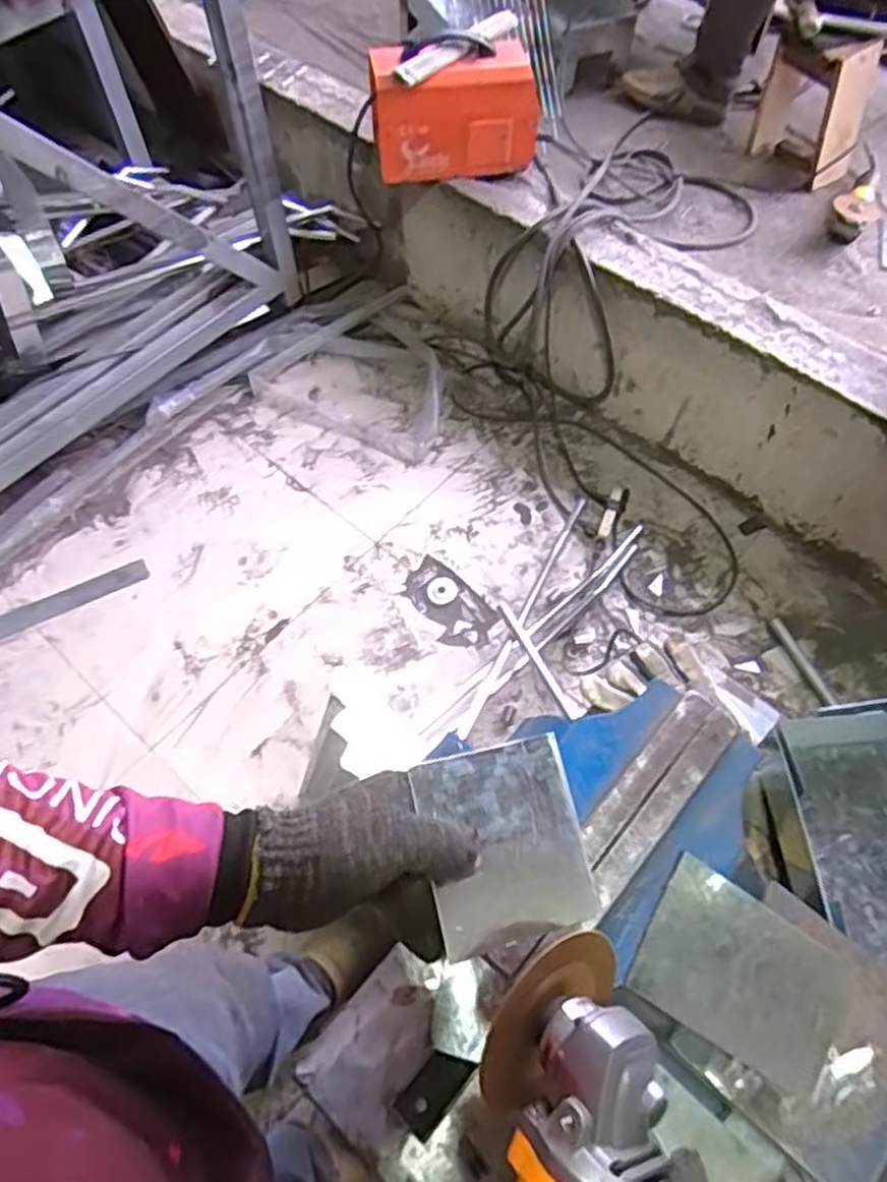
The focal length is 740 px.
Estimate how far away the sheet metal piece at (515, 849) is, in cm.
44.6
